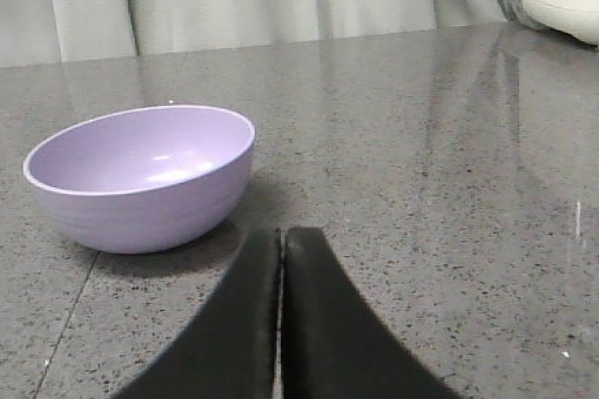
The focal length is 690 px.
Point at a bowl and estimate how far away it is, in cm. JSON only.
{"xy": [102, 178], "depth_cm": 44.6}
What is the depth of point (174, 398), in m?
0.069
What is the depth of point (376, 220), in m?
0.413
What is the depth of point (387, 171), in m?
0.477
